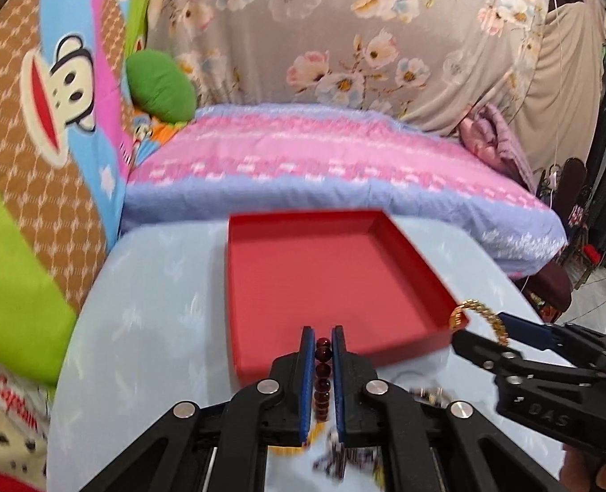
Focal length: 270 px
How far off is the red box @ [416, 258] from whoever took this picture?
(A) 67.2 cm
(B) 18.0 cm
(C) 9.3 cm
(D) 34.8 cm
D
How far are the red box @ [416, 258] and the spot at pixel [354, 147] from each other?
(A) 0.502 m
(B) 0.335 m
A
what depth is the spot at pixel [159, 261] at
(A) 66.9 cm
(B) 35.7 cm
B
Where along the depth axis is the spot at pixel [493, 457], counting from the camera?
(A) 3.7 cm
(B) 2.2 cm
A
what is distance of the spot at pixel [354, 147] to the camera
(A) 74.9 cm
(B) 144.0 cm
A
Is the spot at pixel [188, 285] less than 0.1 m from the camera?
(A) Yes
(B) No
B
